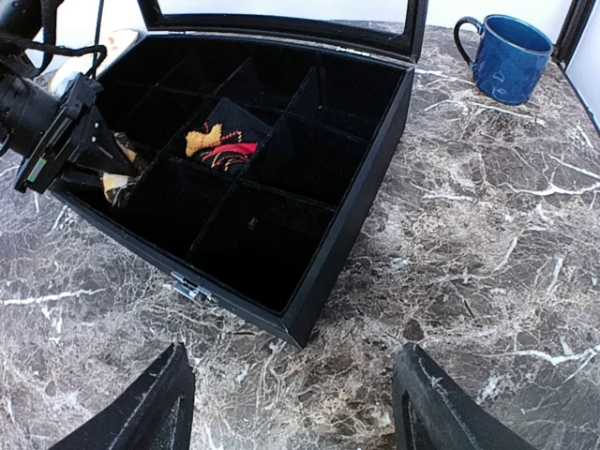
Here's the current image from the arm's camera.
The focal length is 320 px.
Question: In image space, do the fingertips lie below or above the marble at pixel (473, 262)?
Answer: below

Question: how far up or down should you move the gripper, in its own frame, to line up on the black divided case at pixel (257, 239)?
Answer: down: 1.5 inches

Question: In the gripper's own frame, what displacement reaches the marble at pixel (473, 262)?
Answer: right: 5.9 inches, down: 1.7 inches, forward: 5.4 inches

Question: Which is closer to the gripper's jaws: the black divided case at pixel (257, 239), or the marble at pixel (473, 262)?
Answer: black divided case

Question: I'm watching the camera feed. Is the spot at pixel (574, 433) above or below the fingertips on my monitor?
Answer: below

